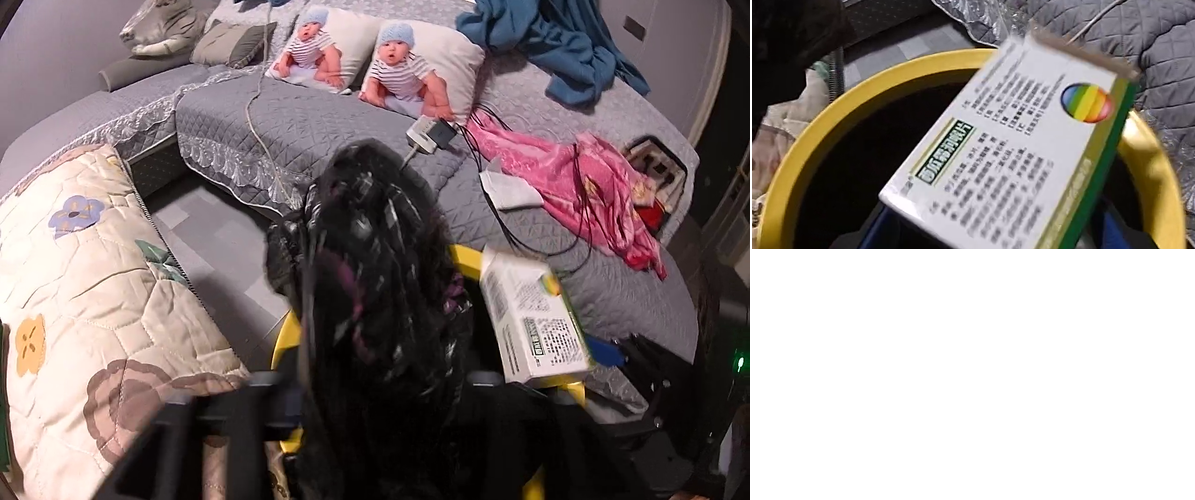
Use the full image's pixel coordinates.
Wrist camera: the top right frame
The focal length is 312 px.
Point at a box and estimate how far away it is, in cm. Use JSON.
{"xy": [1013, 168], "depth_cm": 10.3}
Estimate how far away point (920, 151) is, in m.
0.108
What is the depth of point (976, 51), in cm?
24.8
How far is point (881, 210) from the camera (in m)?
0.098
